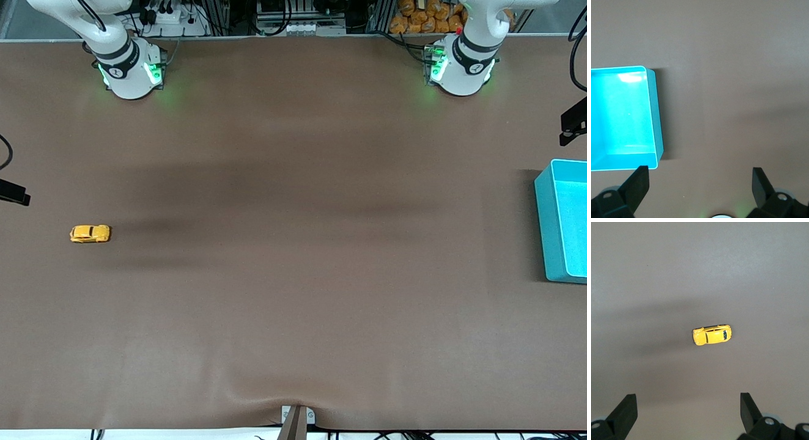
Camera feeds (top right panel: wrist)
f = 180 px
The distance from point [807, 167] to the empty bin at pixel [656, 114] is 58.3 cm.
The distance between the lens and the empty bin at pixel [656, 114] is 59.4 cm.
Seen from the camera, point [737, 138] lies at a depth of 62.7 cm.
Between point [657, 175] and point [736, 78], the greater distance from the camera belongs to point [657, 175].
Of point [643, 136] and point [708, 8], the one farther from the camera is point [643, 136].
The image puts point [807, 167] at a depth of 62.6 cm.
